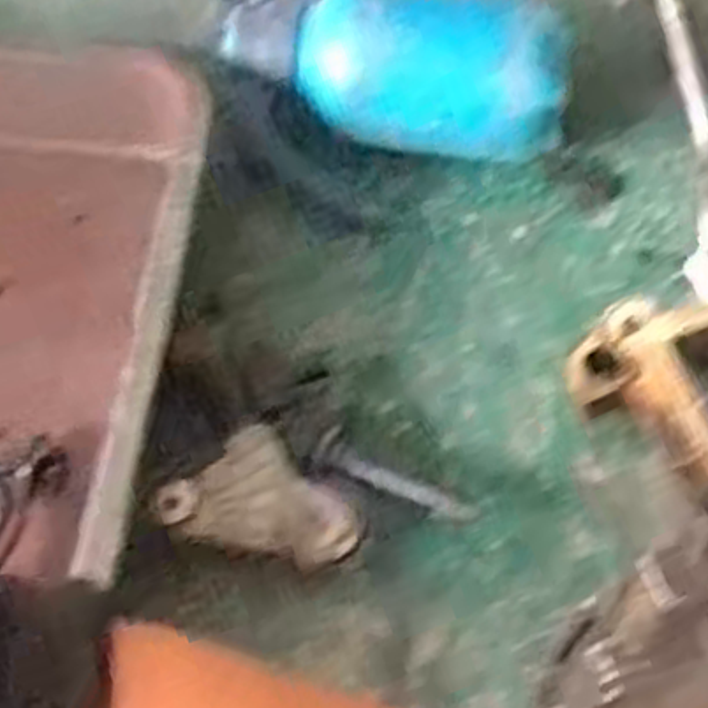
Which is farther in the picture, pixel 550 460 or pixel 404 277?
pixel 404 277

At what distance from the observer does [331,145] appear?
105.5cm

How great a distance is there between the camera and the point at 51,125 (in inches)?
41.06

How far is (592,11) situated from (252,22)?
0.351m

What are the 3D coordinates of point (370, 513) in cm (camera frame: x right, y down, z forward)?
(1.2, 11.2, 87.5)

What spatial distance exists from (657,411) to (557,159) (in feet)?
2.371

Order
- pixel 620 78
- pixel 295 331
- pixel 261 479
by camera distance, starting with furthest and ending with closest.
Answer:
pixel 620 78, pixel 295 331, pixel 261 479

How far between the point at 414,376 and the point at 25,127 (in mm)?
383

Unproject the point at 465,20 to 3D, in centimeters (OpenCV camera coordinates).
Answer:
(8.7, -25.9, 98.7)

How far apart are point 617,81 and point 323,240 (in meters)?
0.347

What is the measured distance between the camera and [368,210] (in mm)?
1060

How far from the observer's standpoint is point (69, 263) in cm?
104.6

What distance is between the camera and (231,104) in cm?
104.1

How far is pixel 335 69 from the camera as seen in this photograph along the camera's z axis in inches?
40.57

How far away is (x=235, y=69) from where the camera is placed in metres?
1.030

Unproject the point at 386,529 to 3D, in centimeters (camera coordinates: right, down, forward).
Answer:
(2.3, 12.4, 87.7)

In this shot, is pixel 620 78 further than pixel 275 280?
Yes

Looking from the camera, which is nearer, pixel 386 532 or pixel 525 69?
pixel 386 532

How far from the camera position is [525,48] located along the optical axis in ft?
3.232

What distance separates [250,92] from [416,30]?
0.473ft

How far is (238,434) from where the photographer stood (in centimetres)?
87.4

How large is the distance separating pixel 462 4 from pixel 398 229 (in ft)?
0.609

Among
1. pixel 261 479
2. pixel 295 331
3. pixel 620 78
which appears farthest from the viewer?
pixel 620 78
